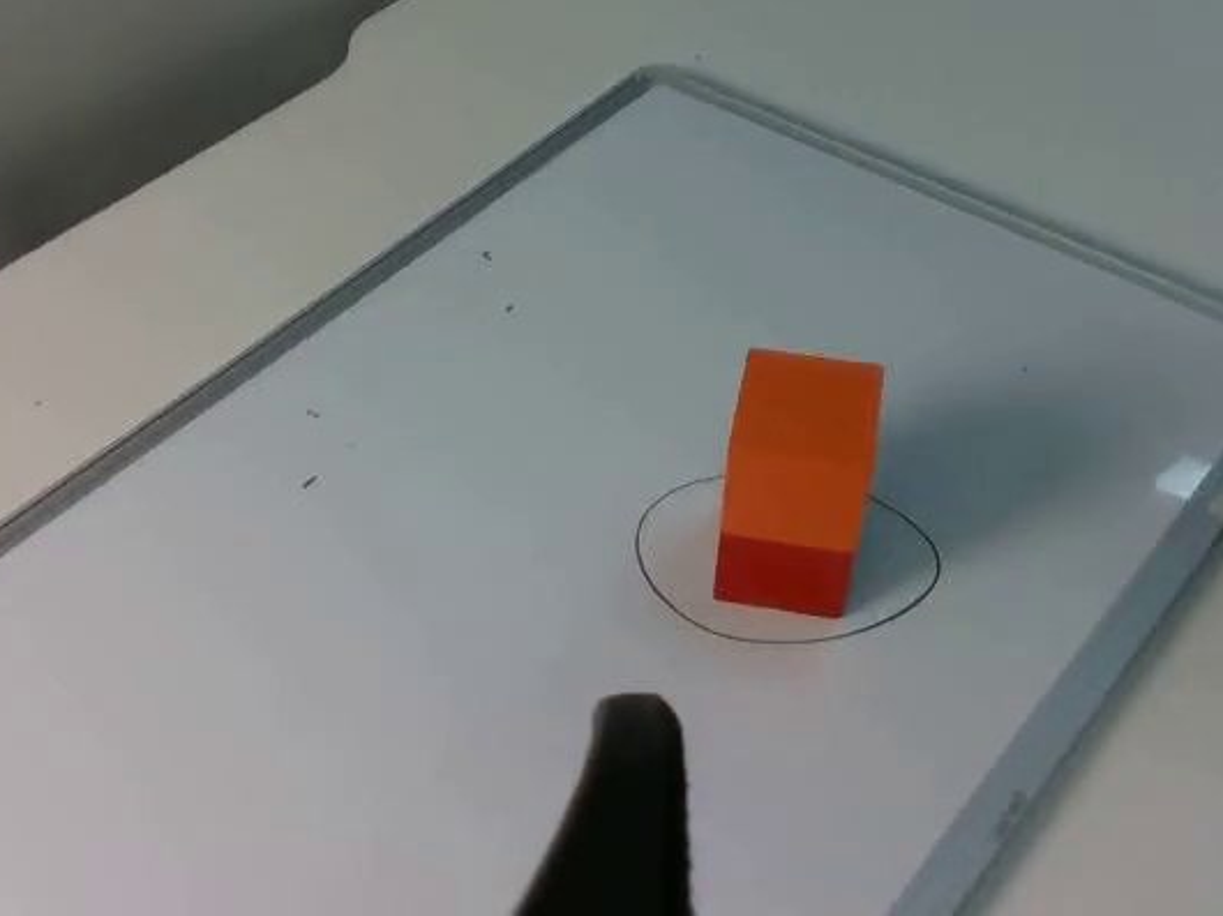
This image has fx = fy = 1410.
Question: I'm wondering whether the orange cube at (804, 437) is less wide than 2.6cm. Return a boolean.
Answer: false

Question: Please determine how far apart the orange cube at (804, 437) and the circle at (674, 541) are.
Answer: 11.3cm

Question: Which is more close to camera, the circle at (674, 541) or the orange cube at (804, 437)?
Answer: the orange cube

